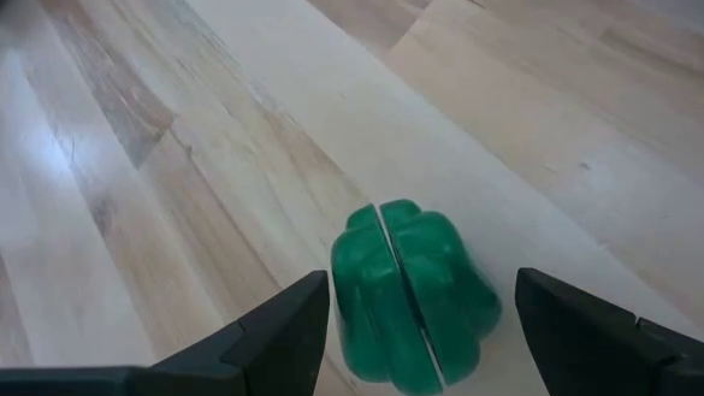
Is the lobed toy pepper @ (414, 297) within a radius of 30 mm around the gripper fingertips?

yep

